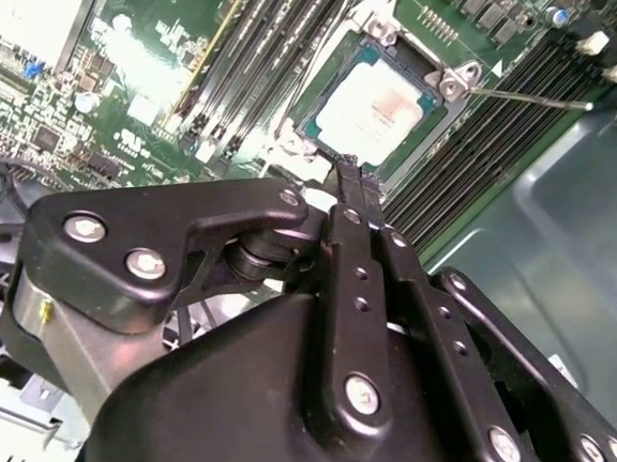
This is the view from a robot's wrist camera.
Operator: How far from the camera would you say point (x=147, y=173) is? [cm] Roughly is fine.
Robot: About 24 centimeters from the camera.
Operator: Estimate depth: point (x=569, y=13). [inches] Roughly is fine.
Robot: Depth: 7 inches.
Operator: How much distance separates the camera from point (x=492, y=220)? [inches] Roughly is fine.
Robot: It's 9 inches away.
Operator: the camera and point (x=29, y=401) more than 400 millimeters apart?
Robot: No.
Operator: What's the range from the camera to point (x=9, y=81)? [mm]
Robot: About 212 millimeters from the camera.
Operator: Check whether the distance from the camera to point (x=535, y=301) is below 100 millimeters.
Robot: No.
